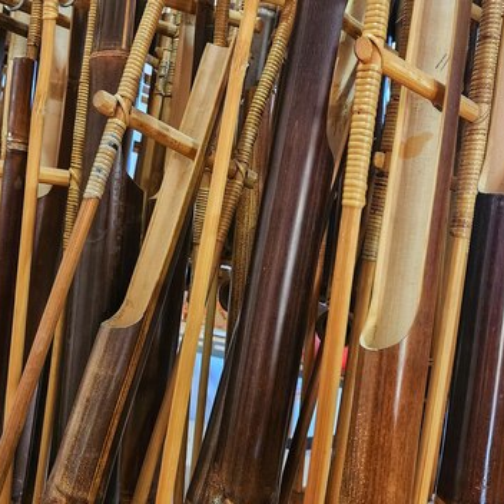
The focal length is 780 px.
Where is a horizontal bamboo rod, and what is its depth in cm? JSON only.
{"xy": [413, 78], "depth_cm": 55.7}
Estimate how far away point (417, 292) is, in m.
0.57
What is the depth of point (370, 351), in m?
0.55
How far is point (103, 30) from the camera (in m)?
0.70
